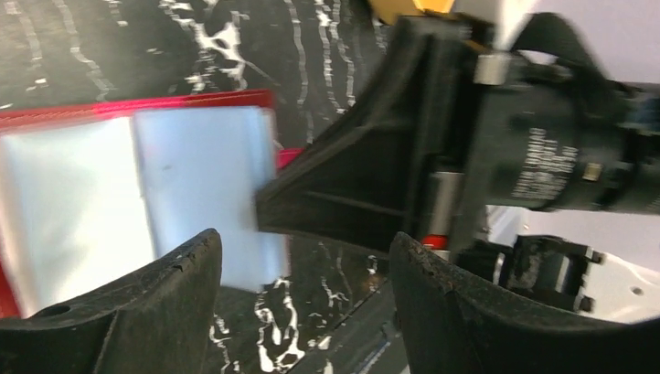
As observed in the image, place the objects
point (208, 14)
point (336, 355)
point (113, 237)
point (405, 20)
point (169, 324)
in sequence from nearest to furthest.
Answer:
point (169, 324), point (405, 20), point (113, 237), point (208, 14), point (336, 355)

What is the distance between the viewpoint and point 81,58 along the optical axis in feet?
0.58

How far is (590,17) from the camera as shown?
0.55 metres

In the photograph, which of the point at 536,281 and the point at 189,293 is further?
the point at 536,281

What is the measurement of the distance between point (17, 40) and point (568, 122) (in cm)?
22.3

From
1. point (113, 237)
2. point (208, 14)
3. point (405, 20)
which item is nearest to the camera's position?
point (405, 20)

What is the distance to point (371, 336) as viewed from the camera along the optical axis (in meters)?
0.39

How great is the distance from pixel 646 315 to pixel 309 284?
0.30 m

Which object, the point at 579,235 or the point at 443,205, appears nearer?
the point at 443,205

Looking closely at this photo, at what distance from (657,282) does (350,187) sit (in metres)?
0.34

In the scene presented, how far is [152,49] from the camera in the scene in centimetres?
19.9

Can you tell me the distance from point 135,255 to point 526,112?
0.613ft

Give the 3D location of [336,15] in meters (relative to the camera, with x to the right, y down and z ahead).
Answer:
(0.005, -0.130, 0.299)

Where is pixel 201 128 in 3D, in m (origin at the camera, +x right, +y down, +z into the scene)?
(-0.061, -0.028, 0.185)

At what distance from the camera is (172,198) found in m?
0.20

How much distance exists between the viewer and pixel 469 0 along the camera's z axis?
16.4 cm

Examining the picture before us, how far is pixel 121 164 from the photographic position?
0.18 meters

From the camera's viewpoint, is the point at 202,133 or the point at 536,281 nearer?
the point at 202,133

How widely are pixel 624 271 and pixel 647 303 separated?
3.0cm

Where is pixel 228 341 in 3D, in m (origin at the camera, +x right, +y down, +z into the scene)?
(-0.068, 0.102, 0.257)

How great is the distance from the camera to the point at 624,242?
2.069 ft

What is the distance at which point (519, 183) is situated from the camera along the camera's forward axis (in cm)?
15.7
